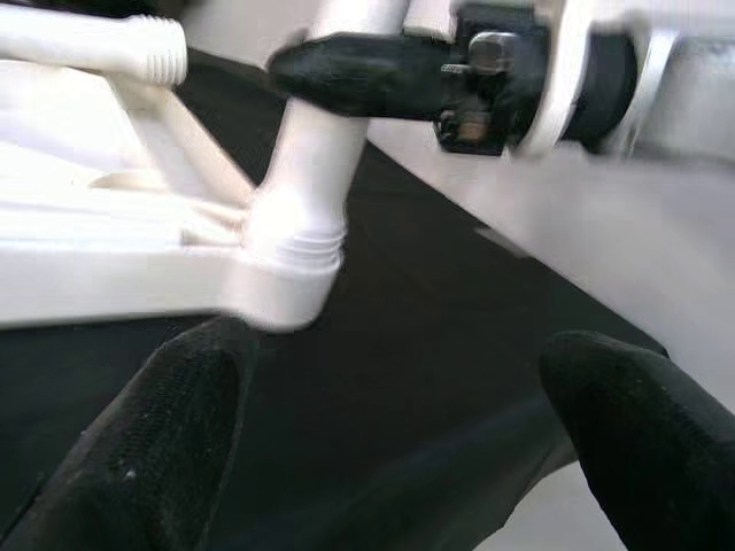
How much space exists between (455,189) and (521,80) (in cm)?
37.0

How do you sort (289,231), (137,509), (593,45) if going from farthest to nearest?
(289,231) → (593,45) → (137,509)

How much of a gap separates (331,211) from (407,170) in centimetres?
37.1

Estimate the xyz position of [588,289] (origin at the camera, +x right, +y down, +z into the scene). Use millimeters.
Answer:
(200, 14, 433)

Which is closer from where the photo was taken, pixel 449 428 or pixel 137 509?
pixel 137 509

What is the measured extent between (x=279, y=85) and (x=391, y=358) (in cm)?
15.2

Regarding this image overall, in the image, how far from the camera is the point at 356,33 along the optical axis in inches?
6.90

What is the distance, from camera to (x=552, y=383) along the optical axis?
0.096 m

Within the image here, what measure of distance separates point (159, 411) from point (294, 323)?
19.0 cm

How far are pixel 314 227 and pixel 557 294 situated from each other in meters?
0.268

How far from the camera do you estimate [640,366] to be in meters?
0.076

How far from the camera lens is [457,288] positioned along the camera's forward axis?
0.361m

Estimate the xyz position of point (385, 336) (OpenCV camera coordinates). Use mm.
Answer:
(8, 36, 275)

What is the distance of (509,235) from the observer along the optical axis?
489 mm

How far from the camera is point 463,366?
276 mm

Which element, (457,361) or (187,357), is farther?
(457,361)

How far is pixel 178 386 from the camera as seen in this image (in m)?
0.069

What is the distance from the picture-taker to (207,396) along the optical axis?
0.073 meters

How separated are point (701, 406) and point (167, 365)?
0.264ft

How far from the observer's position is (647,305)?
1.279 feet

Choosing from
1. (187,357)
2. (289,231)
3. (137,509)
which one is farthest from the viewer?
(289,231)

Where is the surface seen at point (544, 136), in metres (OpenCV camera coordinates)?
(0.063, -0.050, 0.170)

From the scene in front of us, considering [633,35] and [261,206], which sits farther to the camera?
[261,206]
